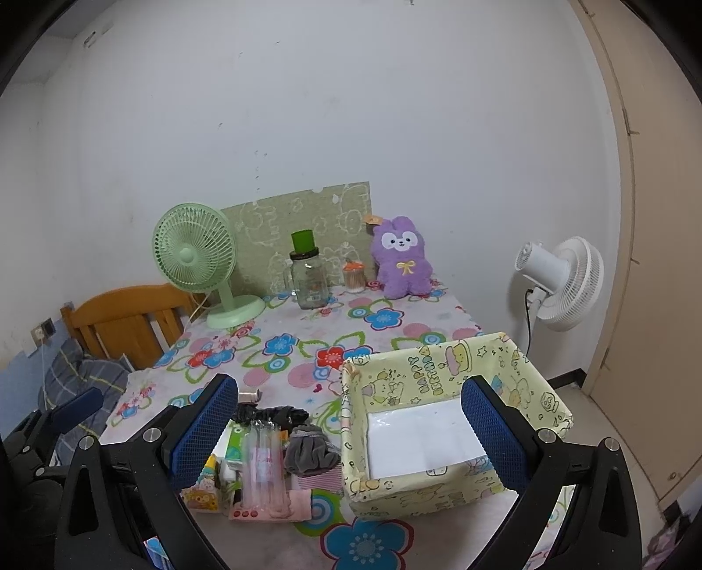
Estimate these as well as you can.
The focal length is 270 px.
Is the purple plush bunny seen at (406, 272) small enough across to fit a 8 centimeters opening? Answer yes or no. No
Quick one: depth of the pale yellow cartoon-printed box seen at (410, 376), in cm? Close to 29.3 centimeters.
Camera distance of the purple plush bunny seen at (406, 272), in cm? Roughly 62.3 centimeters from the viewpoint.
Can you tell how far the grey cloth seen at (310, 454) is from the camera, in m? 0.250 meters, roughly.
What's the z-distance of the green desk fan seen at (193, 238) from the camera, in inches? Looks like 19.6 inches.
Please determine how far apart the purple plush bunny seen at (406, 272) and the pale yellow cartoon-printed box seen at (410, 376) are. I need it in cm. 36.9 centimeters or so.
